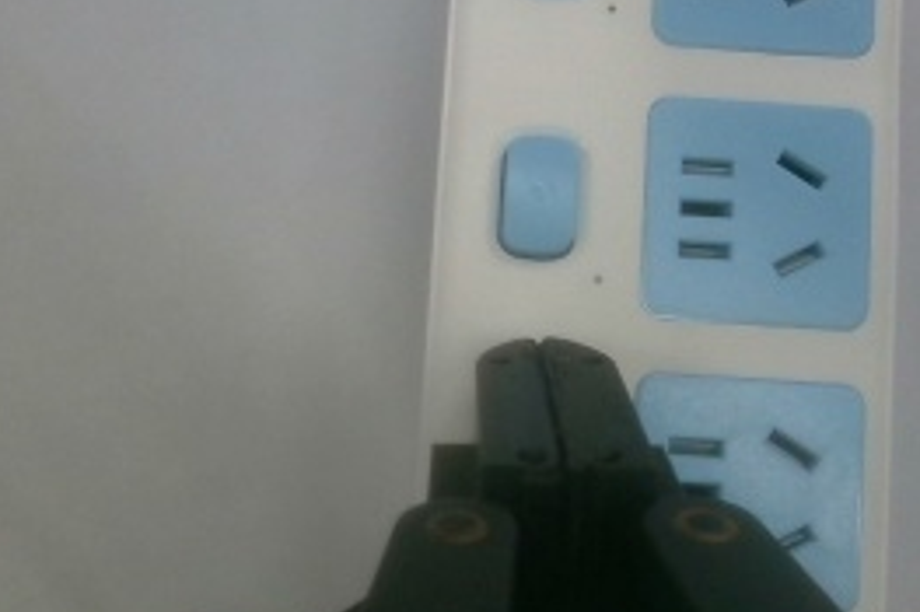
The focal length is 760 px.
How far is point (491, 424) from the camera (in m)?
0.082
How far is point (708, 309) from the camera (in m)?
0.114
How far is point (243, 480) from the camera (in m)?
0.142
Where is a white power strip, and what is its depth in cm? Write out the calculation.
Pixel: (669, 215)
Opposite edges: (435, 269), (893, 285)
Span in the image = √((893 − 435)² + (285 − 269)²) = 458 px
Real span ≈ 7.0 cm
Depth = focal length × real span ÷ span in the image = 760 × 7.0 ÷ 458 = 11.6 cm
